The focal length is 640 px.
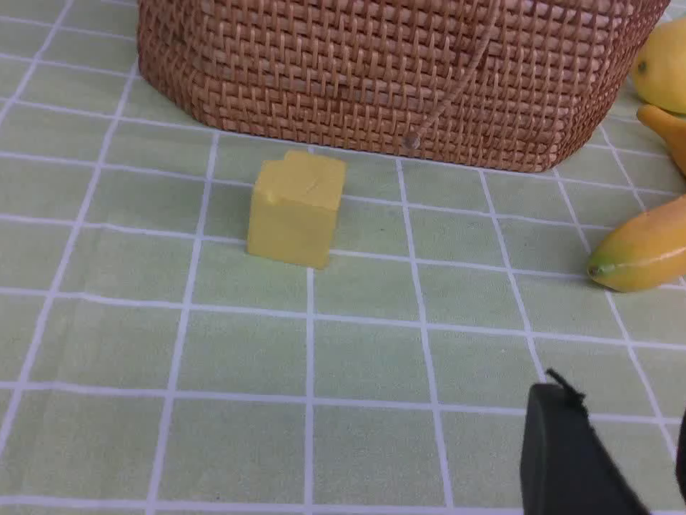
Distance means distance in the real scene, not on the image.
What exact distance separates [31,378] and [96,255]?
5.9cm

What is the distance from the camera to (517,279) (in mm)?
309

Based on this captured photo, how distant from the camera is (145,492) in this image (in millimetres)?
205

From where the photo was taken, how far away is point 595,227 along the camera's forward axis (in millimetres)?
350

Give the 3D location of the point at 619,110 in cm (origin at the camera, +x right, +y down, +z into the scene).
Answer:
(20.0, -10.6, 45.9)

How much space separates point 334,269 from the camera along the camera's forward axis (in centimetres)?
28.9

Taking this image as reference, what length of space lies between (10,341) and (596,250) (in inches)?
10.03

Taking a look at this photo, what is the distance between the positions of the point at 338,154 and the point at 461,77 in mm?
75

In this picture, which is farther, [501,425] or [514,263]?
[514,263]

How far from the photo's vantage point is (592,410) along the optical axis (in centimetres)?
26.3

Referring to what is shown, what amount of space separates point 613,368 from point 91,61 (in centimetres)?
31.0

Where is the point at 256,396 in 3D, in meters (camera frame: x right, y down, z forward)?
(-0.031, 0.050, 0.236)

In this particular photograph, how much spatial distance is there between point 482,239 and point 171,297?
155 millimetres

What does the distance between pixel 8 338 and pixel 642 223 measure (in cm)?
27.7

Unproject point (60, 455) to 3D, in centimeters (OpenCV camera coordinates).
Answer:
(-8.8, 6.2, 20.8)

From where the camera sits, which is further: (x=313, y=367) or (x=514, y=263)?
(x=514, y=263)

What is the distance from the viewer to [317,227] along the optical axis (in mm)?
267

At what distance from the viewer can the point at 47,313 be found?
0.797 feet

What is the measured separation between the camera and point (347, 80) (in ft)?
1.008

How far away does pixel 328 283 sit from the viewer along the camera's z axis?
0.282m
